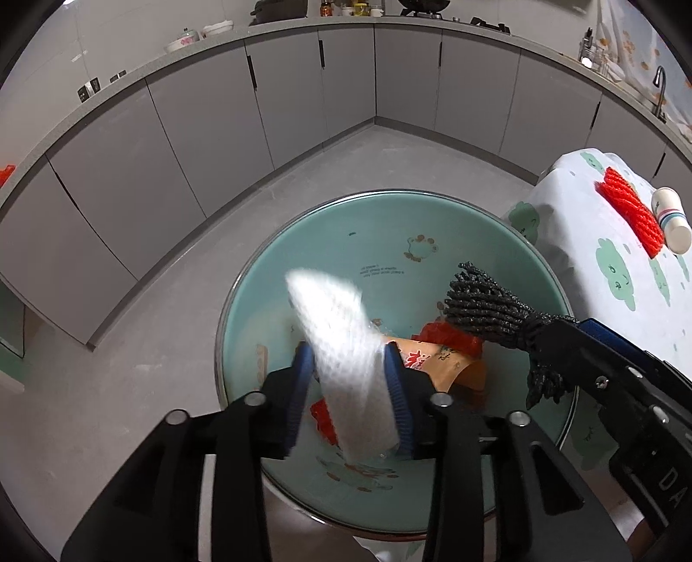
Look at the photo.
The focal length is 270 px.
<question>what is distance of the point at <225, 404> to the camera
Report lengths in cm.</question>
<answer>11.1 centimetres from the camera.</answer>
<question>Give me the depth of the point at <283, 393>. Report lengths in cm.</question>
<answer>8.3 centimetres, roughly.</answer>
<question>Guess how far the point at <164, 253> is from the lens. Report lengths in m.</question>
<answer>Its depth is about 0.890 metres.</answer>
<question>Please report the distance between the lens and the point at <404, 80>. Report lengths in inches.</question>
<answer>Estimated at 46.0 inches.</answer>
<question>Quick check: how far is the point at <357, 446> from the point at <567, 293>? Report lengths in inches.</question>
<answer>~6.4 inches</answer>
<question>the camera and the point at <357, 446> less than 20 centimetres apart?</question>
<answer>yes</answer>
